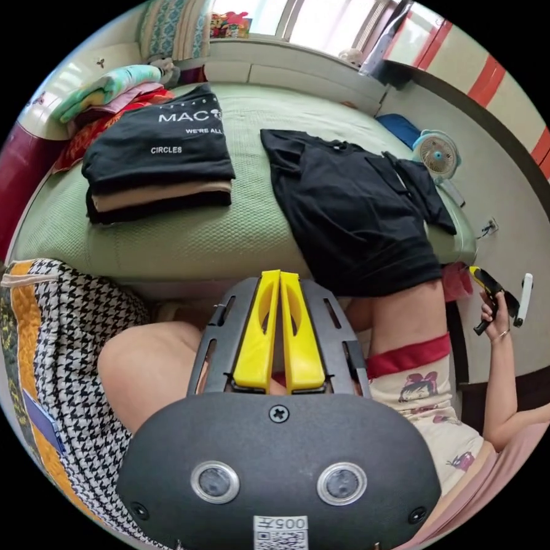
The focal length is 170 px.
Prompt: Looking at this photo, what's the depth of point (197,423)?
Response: Depth: 4.1 centimetres.

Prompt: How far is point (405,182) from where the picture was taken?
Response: Its depth is about 54.5 centimetres.

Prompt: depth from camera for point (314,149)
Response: Approximately 50.0 centimetres.

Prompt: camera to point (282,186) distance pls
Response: I'd say 39.3 centimetres.

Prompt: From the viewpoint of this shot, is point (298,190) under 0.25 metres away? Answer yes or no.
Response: No.

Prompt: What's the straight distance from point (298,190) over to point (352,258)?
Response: About 21.2 centimetres, straight-line.

